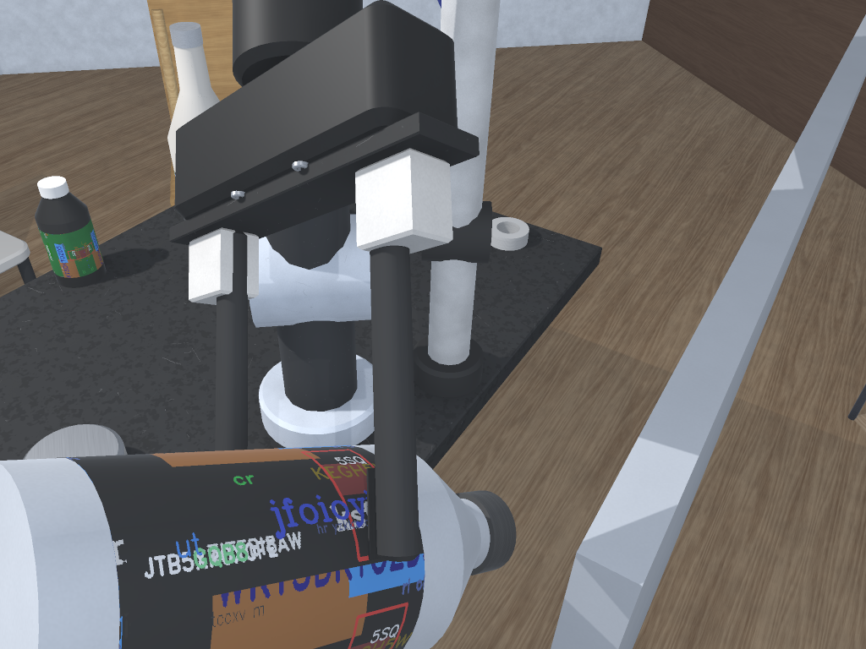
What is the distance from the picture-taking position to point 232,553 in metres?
0.167

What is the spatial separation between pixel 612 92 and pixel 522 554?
287.3cm

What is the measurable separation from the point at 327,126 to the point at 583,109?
11.843ft

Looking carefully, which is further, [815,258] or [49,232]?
[815,258]

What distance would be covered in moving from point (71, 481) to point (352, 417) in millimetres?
523

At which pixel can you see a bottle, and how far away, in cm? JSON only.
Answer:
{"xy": [230, 553], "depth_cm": 16.6}

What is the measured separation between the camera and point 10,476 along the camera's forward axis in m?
0.152

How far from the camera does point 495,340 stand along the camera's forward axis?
83.0 cm

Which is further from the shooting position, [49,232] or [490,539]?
[49,232]

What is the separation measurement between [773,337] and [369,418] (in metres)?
1.880

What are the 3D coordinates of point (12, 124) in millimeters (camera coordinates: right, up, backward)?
(-1866, 887, -3221)

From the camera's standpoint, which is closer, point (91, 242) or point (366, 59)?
point (366, 59)

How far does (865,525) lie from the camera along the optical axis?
1.680 m

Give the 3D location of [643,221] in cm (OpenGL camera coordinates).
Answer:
(79.2, 38.7, -273.9)

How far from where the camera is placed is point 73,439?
0.646 m

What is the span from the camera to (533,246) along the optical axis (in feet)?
3.246

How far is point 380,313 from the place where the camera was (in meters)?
0.198

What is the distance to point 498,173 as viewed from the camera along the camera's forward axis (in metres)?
3.009
